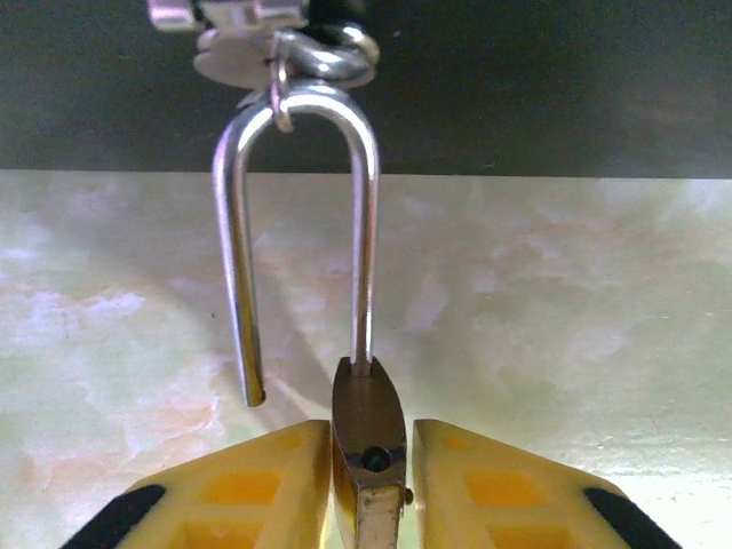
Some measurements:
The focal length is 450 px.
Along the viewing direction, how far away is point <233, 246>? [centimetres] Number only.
6.2
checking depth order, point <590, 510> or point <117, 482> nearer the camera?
point <590, 510>
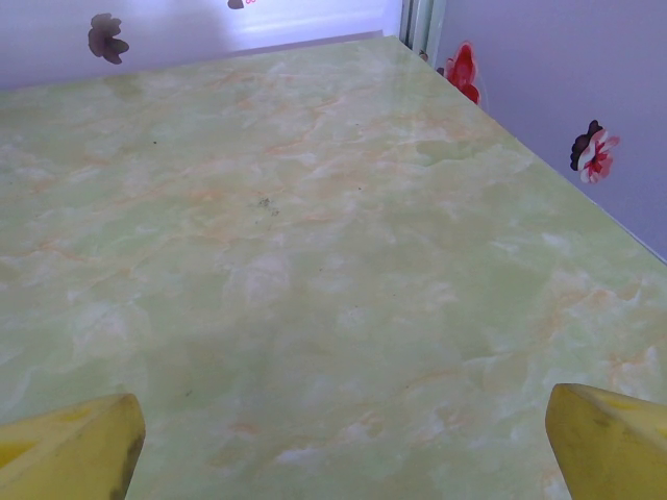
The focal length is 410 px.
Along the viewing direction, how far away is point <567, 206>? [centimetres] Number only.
24.3
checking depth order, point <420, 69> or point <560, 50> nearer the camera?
point <560, 50>
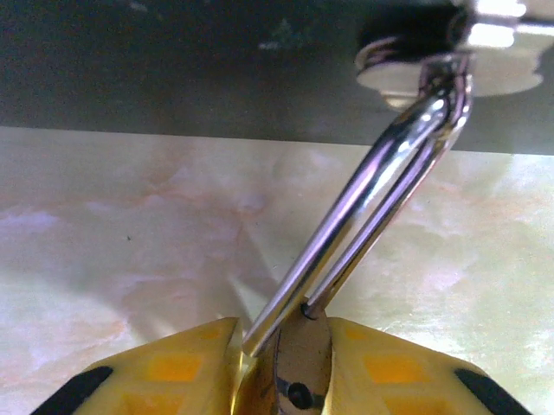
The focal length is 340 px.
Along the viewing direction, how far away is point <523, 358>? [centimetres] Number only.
10.4
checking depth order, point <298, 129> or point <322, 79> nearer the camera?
point <322, 79>
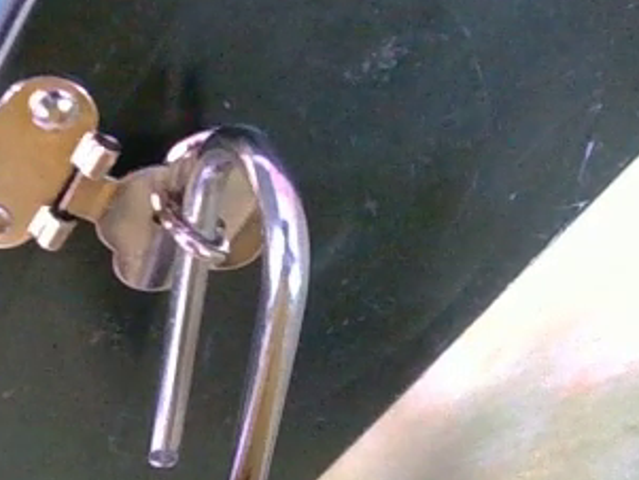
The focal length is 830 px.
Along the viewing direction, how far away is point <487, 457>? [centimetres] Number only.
12.5
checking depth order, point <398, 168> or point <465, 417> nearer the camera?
point <398, 168>
